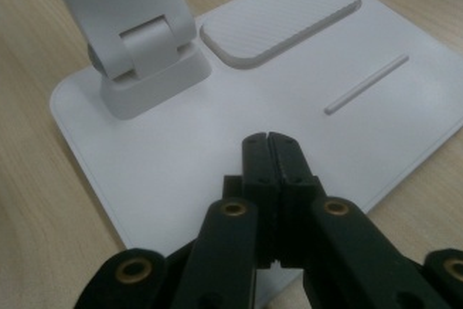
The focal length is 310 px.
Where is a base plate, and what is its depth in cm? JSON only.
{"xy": [156, 158], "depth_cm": 11.8}
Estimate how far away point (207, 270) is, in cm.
5.1
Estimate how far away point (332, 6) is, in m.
0.16
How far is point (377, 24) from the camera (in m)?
0.16
